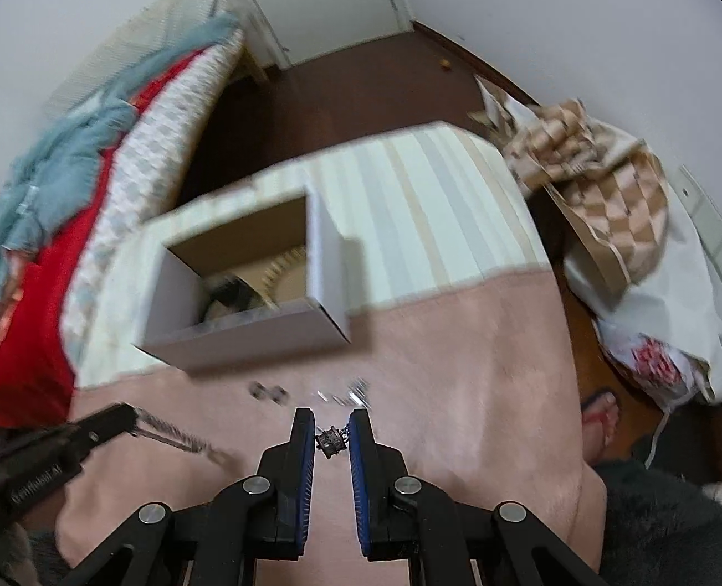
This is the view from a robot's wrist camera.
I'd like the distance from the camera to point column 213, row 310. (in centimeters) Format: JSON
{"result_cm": 33.3}
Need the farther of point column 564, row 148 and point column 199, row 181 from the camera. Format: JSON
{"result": "point column 199, row 181"}
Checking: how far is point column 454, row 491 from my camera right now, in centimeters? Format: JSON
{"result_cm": 19.7}
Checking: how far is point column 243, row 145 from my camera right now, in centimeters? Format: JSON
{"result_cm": 142.9}
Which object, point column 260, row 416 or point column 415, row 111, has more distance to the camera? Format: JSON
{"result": "point column 415, row 111"}
